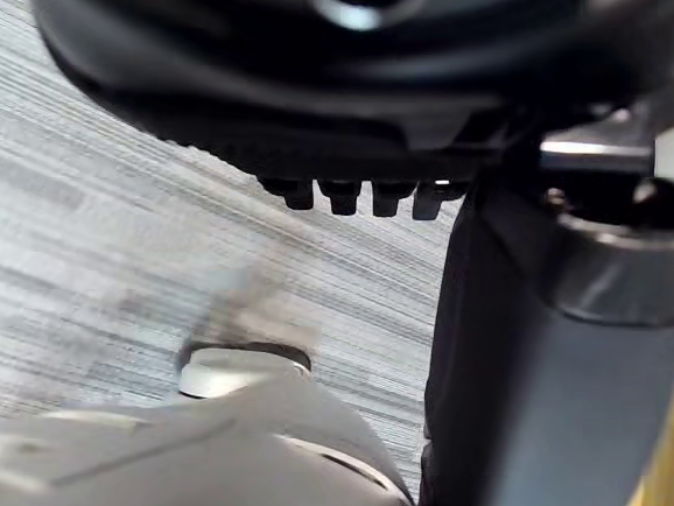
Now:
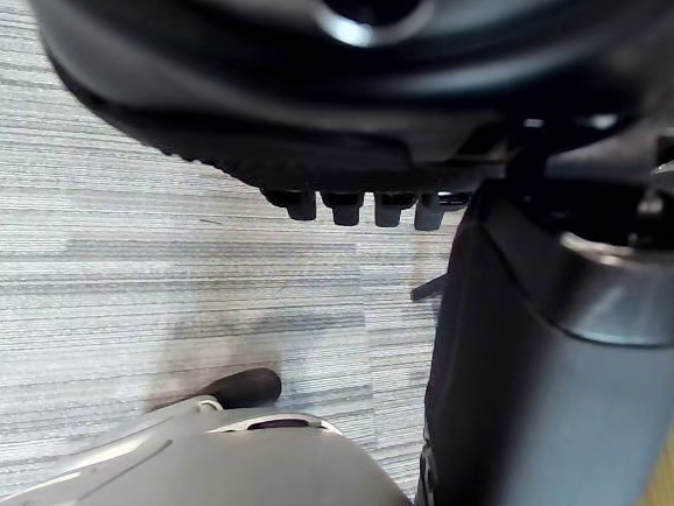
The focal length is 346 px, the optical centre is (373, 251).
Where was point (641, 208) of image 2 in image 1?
on the gripper
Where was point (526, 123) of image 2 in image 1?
on the gripper
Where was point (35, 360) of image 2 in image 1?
[206, 256]
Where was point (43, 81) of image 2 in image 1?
hidden
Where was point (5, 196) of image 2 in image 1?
hidden
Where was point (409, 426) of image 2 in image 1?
hidden
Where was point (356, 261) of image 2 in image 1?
hidden
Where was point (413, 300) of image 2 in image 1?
hidden
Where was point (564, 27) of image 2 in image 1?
on the gripper
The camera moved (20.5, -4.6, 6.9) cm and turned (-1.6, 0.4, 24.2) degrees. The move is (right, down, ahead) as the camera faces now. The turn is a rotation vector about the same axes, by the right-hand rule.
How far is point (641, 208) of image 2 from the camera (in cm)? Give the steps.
Match in image 1: it moves with the camera, so can't triangulate
Estimated depth ≈ 4.3 cm
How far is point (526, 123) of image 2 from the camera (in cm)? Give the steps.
Match in image 1: it moves with the camera, so can't triangulate
Estimated depth ≈ 4.8 cm
